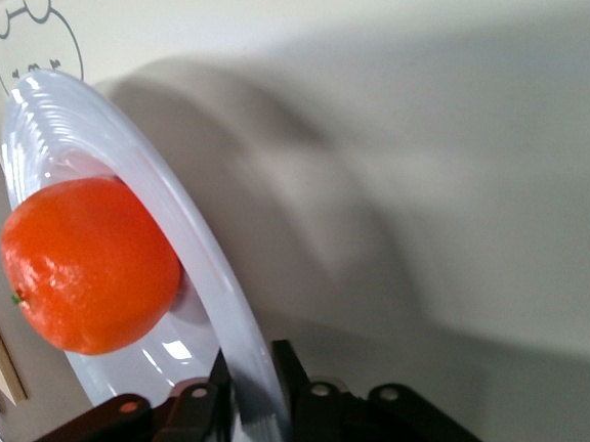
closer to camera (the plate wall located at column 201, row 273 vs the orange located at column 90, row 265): the plate wall
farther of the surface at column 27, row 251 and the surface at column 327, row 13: the surface at column 27, row 251
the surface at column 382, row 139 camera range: 113 mm
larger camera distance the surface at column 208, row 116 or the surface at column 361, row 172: the surface at column 208, row 116
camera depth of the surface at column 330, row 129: 122 mm
